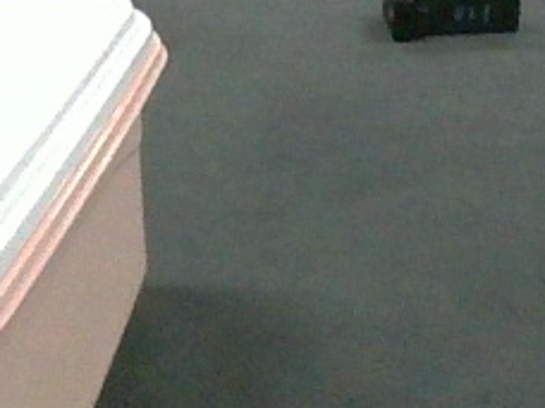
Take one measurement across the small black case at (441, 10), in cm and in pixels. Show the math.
Actual size ≈ 14.8 cm
Edge pixels: (383, 10), (519, 10)
Size in the image = 519 − 383 = 136 px
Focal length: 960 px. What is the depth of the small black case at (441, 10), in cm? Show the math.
Distance from the camera = focal length × actual size ÷ size in the image = 960 × 14.8 ÷ 136 = 104.5 cm
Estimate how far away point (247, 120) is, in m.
0.801
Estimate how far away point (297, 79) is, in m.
0.893
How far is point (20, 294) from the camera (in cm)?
28.9
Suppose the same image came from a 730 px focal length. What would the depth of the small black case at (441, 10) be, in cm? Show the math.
Distance from the camera = focal length × actual size ÷ size in the image = 730 × 14.8 ÷ 136 = 79.4 cm
